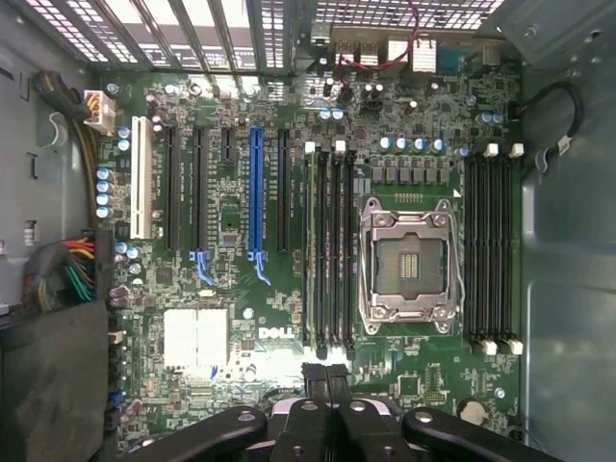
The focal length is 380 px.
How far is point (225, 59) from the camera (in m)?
0.26
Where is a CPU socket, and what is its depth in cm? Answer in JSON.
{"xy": [409, 265], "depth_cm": 29.0}
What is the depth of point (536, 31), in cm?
22.8
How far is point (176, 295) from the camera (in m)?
0.28
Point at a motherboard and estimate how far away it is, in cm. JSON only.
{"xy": [315, 218], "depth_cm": 28.7}
